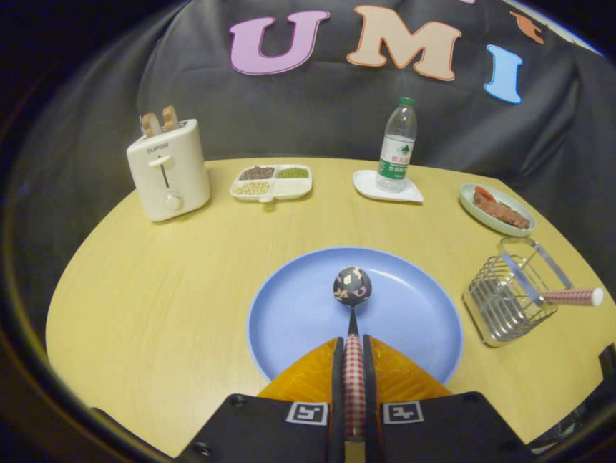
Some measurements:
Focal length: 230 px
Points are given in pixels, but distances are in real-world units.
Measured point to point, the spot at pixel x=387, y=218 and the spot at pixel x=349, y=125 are 43.2 centimetres apart.
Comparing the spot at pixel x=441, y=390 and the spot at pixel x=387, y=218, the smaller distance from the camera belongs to the spot at pixel x=441, y=390.
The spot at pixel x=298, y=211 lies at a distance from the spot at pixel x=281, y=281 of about 20.0 centimetres.
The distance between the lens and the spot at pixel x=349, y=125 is 65.1 centimetres.
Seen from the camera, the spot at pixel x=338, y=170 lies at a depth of 59.4 centimetres.
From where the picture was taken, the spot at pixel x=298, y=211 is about 41.9 centimetres away.
